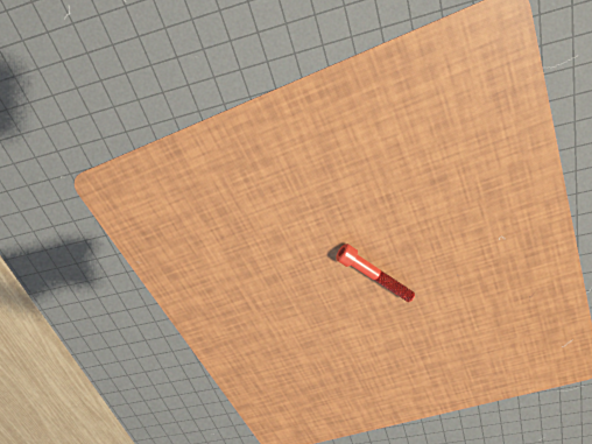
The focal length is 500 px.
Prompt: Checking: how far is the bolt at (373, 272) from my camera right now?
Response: 302 mm

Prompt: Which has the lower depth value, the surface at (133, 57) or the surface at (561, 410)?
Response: the surface at (133, 57)

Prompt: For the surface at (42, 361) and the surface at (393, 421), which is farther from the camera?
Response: the surface at (42, 361)

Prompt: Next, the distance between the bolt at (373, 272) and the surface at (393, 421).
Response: 151 mm

